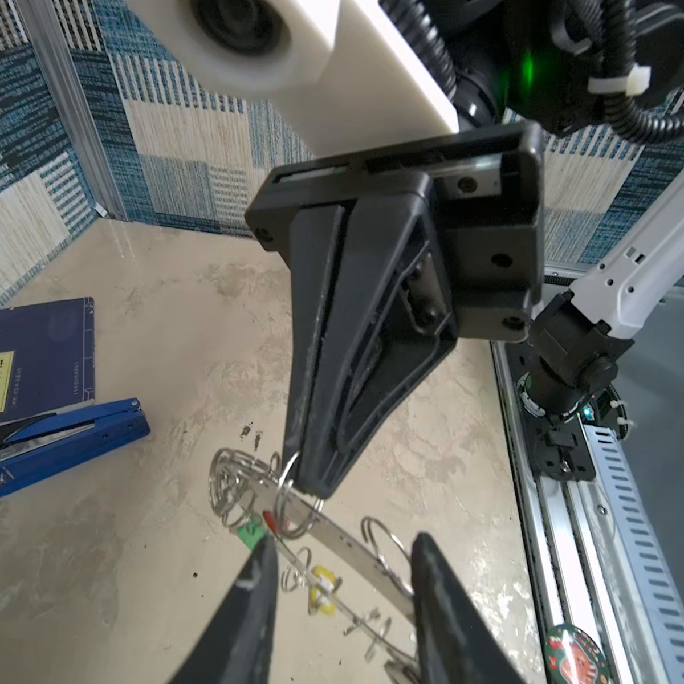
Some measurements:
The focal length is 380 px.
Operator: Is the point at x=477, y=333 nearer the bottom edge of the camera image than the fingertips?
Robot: No
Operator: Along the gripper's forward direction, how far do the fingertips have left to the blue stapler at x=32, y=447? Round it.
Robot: About 24 centimeters
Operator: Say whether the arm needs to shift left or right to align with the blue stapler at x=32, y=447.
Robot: Left
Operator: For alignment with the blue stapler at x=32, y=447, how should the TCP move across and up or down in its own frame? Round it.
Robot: Left 31 centimeters, down 19 centimeters
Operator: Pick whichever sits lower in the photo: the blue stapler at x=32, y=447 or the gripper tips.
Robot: The gripper tips
